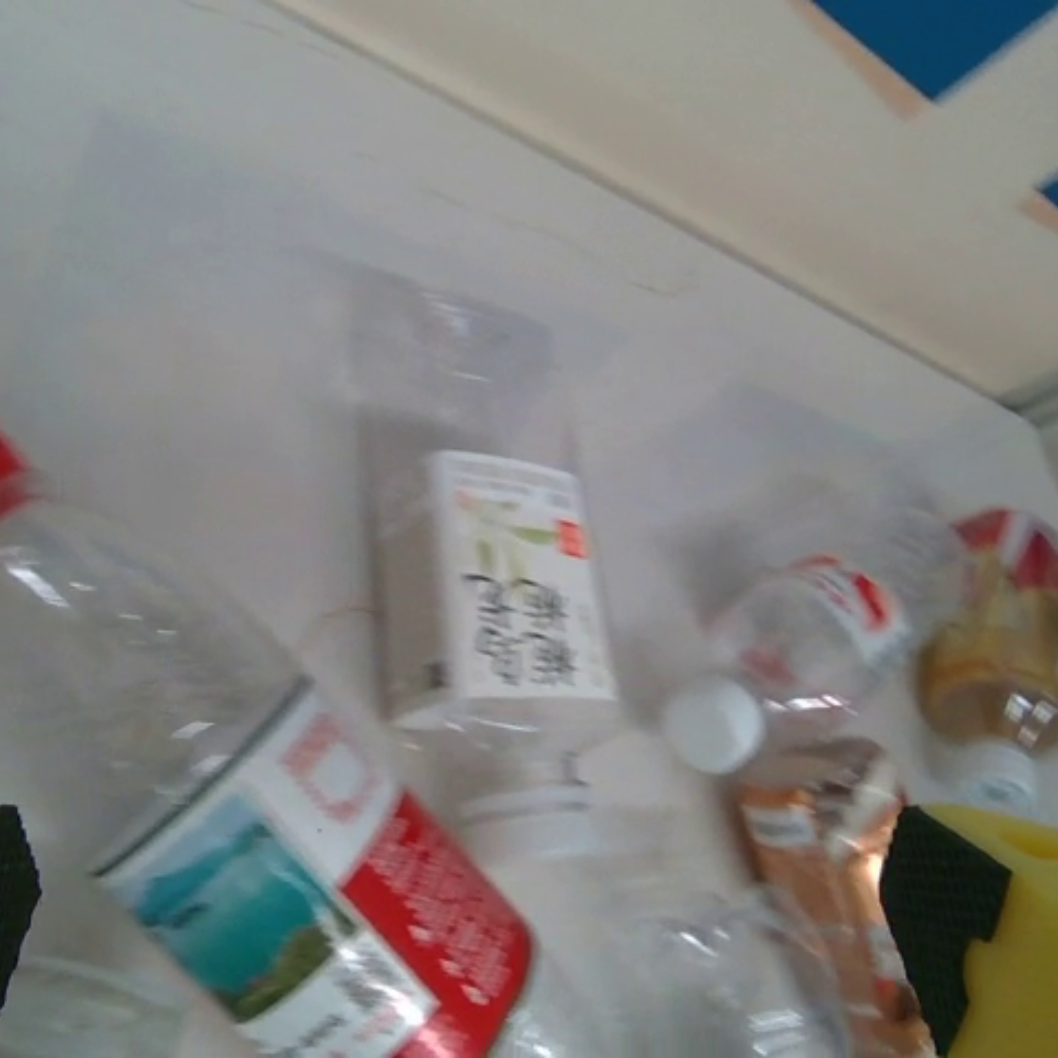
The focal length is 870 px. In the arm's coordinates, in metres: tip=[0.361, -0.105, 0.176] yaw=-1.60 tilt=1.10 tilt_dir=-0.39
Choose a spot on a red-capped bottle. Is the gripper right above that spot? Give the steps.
Red-capped bottle: pixel (250, 772)
Going straight down, the gripper lands at: (77, 956)
Offset right in the image: about 0.016 m
Offset up in the image: about 0.033 m
Image right, in the arm's axes = (cos(yaw), sin(yaw)) = (cos(-1.60), sin(-1.60)) = (-0.029, -1.000)
Image up, in the arm's axes = (-sin(yaw), cos(yaw)) = (1.000, -0.029)
Move = offset right * image right + offset up * image up = 0.016 * (-0.029, -1.000) + 0.033 * (1.000, -0.029) = (0.033, -0.017) m
Goal = tip + move = (0.361, -0.105) + (0.033, -0.017) = (0.394, -0.122) m
Distance to move = sqrt(0.033^2 + (-0.017)^2) = 0.037 m
Lined up (within 0.02 m)? 0.037 >= 0.02, so no
